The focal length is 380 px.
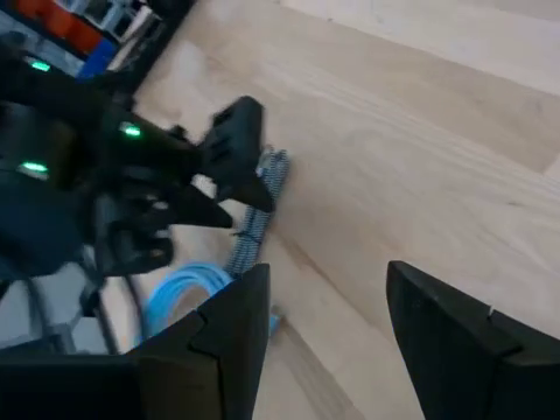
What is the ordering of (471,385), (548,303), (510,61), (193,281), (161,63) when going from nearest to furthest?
(471,385) → (548,303) → (510,61) → (193,281) → (161,63)

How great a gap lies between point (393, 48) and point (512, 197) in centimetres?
17.0

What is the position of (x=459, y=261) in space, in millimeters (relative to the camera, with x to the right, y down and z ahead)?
(115, 33, 237)

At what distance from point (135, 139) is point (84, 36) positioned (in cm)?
260.8

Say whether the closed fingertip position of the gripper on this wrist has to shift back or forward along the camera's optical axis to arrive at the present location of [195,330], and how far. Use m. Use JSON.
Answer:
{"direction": "back", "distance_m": 0.043}

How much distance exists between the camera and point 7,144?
17.3cm

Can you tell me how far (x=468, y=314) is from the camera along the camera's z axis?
7.0 centimetres

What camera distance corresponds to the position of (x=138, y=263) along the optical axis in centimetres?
21.8

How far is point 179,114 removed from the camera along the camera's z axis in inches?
20.17

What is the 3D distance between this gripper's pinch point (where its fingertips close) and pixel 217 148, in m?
0.155

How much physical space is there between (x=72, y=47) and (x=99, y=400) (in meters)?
2.880

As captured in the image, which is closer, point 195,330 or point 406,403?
point 195,330

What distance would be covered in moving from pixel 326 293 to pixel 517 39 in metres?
0.229

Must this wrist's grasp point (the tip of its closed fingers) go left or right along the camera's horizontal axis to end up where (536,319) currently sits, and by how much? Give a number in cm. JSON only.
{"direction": "right", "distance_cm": 12.8}

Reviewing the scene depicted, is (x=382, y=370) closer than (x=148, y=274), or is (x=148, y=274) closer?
(x=382, y=370)

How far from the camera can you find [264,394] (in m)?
0.293

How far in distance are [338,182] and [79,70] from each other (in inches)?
99.34

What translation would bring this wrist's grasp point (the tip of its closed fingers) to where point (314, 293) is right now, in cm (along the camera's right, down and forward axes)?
(1.3, 4.6, 18.6)

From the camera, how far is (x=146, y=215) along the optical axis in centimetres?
23.8

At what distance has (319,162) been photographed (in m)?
0.335

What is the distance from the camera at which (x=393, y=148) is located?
293 millimetres

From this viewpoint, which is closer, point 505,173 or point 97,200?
point 97,200

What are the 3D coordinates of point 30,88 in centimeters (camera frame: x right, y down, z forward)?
(-13.1, -6.4, 20.2)

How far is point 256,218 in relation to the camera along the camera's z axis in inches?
13.57

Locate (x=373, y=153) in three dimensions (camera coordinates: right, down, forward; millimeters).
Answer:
(76, -46, 303)

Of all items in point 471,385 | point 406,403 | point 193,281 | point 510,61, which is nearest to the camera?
point 471,385

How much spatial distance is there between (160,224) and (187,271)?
11.7 centimetres
